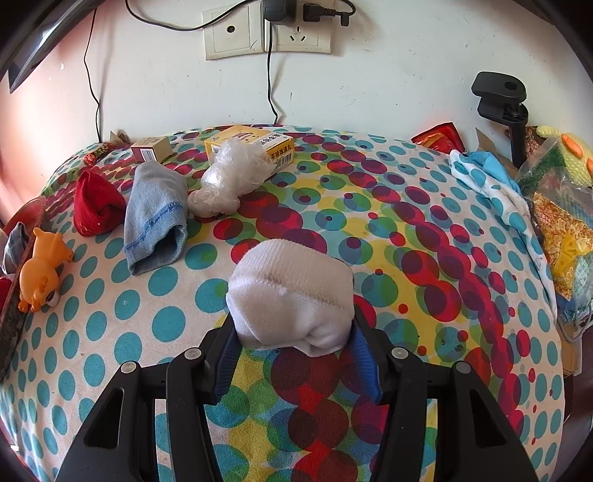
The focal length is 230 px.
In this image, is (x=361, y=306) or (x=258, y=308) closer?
(x=258, y=308)

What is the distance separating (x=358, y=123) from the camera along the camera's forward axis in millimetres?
280

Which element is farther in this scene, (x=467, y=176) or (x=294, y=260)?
(x=467, y=176)

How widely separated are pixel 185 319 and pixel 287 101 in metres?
0.294

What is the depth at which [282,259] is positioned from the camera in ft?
0.317

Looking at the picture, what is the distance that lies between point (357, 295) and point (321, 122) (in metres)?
0.263

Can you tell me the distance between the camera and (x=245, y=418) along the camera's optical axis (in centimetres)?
9.0

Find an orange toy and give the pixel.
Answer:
(43, 269)

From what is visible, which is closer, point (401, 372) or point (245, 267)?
point (401, 372)

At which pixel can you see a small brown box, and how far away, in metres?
[150,148], 0.225 metres

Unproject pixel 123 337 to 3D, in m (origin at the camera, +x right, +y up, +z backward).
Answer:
(-0.114, -0.056, -0.111)

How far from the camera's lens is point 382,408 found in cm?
9.2

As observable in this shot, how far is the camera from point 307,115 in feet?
0.926

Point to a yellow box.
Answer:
(256, 143)

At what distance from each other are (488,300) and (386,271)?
92mm

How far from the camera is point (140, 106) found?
26.4cm

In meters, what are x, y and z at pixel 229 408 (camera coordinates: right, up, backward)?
(-0.034, -0.079, -0.093)

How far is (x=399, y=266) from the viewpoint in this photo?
0.147 meters

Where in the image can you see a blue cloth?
(493, 165)

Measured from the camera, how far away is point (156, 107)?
0.270 meters

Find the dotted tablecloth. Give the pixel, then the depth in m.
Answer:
(371, 230), 0.169 m

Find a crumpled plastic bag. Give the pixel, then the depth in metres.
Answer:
(232, 178), 0.154 metres

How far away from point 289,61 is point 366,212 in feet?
0.747
